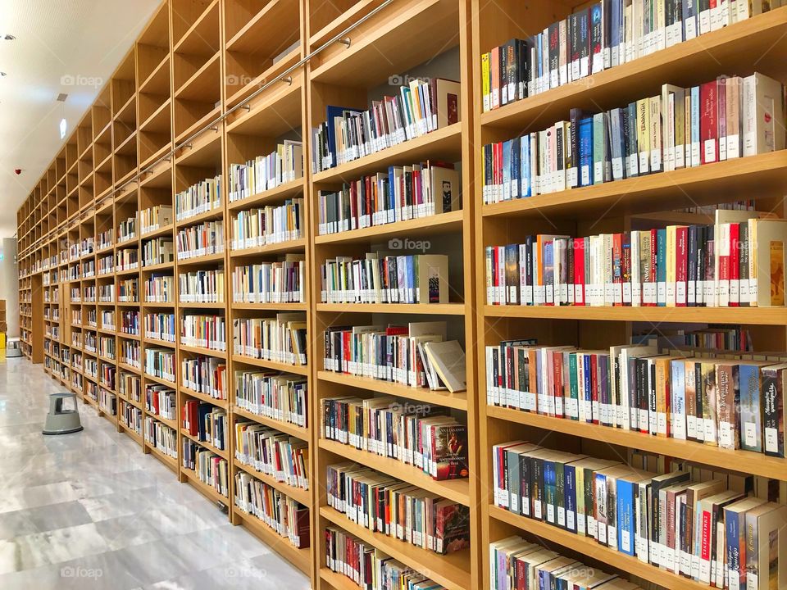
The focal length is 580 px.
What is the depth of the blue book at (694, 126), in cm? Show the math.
Opposite edges: (692, 87), (693, 166)
Real span ≈ 21.4 cm
Span in the image = sqrt((693 - 692)^2 + (166 - 87)^2) = 79 px
Distance = focal length * real span / span in the image = 580 * 21.4 / 79 = 157.1 cm
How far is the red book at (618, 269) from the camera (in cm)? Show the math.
Opposite edges: (618, 233), (618, 306)
Real span ≈ 21.9 cm
Span in the image = 306 - 233 = 73 px
Distance = focal length * real span / span in the image = 580 * 21.9 / 73 = 174.0 cm
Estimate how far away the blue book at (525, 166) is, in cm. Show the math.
Opposite edges: (526, 135), (526, 197)
Real span ≈ 21.4 cm
Span in the image = 197 - 135 = 62 px
Distance = focal length * real span / span in the image = 580 * 21.4 / 62 = 200.2 cm
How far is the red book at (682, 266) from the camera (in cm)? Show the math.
Opposite edges: (681, 226), (681, 306)
Real span ≈ 21.7 cm
Span in the image = 306 - 226 = 80 px
Distance = focal length * real span / span in the image = 580 * 21.7 / 80 = 157.3 cm
